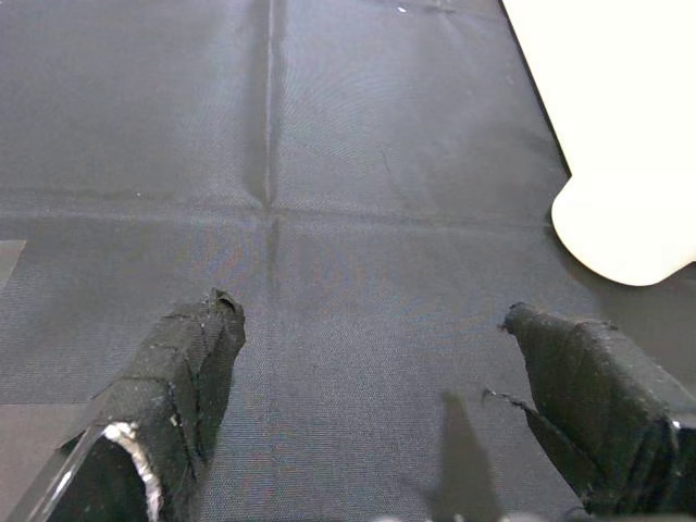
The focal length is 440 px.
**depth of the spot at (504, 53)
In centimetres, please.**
about 34.1 cm

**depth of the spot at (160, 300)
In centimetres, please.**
about 18.0 cm

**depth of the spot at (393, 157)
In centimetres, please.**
about 25.3 cm

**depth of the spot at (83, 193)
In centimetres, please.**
about 20.0 cm

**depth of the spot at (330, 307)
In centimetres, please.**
about 19.1 cm

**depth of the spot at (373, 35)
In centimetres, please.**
about 31.8 cm

